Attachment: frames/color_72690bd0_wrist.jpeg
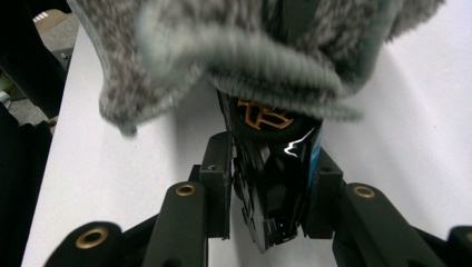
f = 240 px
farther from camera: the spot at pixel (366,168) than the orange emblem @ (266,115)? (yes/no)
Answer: yes
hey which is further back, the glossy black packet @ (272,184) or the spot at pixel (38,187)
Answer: the spot at pixel (38,187)
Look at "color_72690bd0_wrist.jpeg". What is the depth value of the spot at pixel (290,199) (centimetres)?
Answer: 6.7 centimeters
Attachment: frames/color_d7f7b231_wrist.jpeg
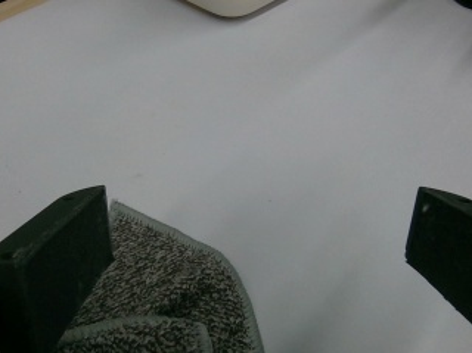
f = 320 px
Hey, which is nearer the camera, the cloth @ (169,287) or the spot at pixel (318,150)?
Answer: the cloth @ (169,287)
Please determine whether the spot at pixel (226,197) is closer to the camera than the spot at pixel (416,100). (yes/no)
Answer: yes
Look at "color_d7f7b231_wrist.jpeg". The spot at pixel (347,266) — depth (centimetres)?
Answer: 16.2 centimeters
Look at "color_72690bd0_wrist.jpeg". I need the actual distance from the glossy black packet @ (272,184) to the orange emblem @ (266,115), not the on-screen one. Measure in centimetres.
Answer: 1.9 centimeters
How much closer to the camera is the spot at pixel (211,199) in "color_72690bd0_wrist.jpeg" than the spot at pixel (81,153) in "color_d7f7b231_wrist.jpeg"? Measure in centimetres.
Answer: 14.5 centimeters
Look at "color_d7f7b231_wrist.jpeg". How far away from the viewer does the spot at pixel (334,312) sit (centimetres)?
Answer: 14.9 centimeters
